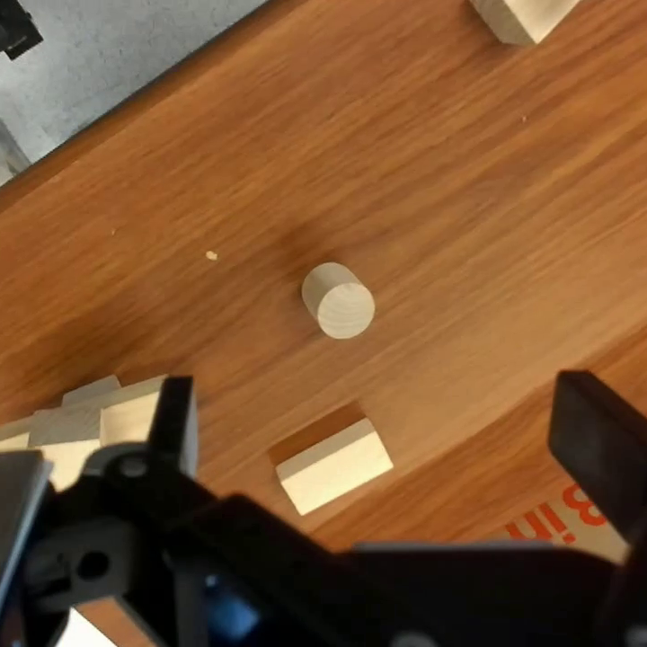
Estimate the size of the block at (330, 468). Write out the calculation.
Real span ~ 6.0 cm
Opposite edges: (286, 492), (381, 441)
Span in the image = sqrt((381 - 286)**2 + (492 - 441)**2) = 108 px
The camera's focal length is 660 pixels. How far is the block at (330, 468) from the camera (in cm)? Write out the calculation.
Distance = focal length * real span / span in the image = 660 * 6.0 / 108 = 36.7 cm
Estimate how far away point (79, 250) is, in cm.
30.6
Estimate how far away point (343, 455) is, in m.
0.36
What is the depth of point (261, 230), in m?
0.32
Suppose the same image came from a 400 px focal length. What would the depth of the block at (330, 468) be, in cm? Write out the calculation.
Distance = focal length * real span / span in the image = 400 * 6.0 / 108 = 22.2 cm
